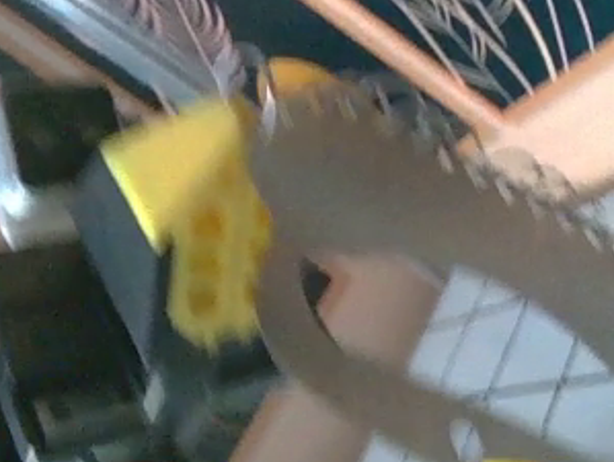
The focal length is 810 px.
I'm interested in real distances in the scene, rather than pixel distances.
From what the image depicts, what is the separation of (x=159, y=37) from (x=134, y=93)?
0.070m

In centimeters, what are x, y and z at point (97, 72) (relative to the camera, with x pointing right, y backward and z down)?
(-24.2, -93.3, -18.3)

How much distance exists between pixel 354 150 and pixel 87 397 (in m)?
0.104

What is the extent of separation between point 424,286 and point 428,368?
170 millimetres

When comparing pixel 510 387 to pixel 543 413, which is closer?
pixel 543 413

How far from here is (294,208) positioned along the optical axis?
20.0 cm

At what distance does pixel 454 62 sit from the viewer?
72.3 centimetres

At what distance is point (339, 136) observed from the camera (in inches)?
7.84

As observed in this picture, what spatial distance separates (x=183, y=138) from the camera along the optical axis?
0.206 meters

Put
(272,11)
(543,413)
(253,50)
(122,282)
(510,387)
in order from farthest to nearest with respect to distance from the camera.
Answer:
(253,50) > (272,11) > (510,387) > (543,413) > (122,282)

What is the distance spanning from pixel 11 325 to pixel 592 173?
0.635m

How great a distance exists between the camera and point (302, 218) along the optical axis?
20.1 cm

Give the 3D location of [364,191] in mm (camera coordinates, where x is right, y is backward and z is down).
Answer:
(14, -201, -10)

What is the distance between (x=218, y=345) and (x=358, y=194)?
0.194ft

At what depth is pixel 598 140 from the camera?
0.713m

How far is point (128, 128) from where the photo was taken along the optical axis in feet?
0.958

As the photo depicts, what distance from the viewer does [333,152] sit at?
0.653ft

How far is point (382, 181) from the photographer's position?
20.1 cm

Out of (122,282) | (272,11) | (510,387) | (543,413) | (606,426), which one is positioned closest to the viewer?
(122,282)

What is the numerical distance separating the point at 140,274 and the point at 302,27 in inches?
24.46

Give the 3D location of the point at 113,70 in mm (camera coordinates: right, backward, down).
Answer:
(-224, -938, -186)

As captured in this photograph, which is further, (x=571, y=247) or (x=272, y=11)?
(x=272, y=11)
